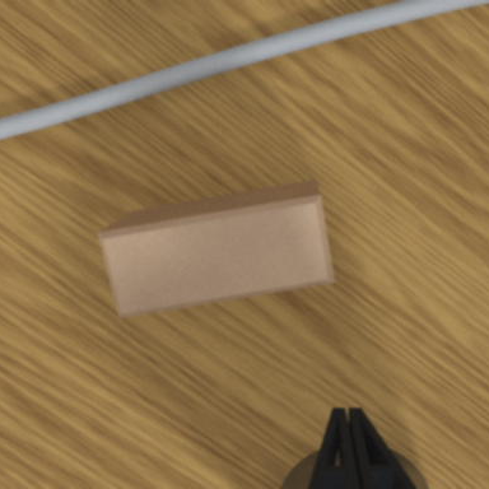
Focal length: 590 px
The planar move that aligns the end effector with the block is 1.2 inches to the left and 1.6 inches up.
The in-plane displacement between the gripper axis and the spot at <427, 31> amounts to 0.9 inches to the right and 3.6 inches up.
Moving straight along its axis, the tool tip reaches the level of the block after 0.3 inches.
